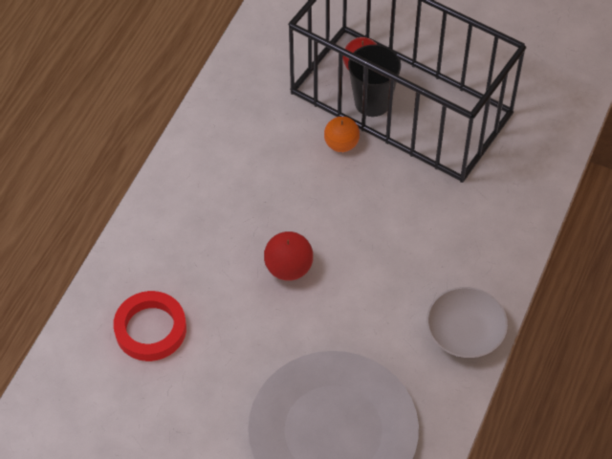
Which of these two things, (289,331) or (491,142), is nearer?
(289,331)

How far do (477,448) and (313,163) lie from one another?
904 mm

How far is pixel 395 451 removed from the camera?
2.052 metres

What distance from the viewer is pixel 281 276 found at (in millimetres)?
2187

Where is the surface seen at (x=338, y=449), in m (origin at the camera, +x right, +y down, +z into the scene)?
(0.049, 0.327, 2.063)

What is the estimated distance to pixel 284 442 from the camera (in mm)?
2069

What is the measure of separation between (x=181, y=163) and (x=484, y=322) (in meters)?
0.580

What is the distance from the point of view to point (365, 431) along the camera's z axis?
207.8cm

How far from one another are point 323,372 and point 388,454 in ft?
0.542

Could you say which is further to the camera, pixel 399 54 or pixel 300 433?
pixel 399 54

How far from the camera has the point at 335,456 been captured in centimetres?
205.7

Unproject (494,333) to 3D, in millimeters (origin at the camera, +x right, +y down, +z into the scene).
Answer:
(293, 161, 2158)

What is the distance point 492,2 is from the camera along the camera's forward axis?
2537 mm

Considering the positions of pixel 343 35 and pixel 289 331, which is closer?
pixel 289 331

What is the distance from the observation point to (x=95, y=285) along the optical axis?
2.222 meters

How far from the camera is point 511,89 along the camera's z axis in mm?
2428

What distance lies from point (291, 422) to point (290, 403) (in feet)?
0.101
